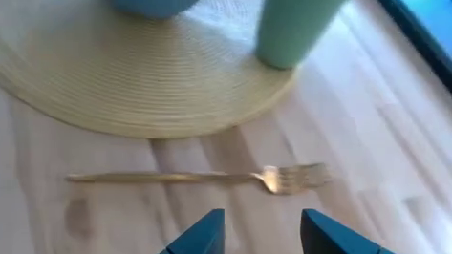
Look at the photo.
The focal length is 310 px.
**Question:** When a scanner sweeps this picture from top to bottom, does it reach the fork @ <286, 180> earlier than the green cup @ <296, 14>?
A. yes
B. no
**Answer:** B

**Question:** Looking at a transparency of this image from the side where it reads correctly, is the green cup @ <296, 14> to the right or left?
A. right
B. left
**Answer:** A

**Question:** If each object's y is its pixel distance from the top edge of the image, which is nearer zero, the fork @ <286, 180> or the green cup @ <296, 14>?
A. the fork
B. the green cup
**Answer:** B

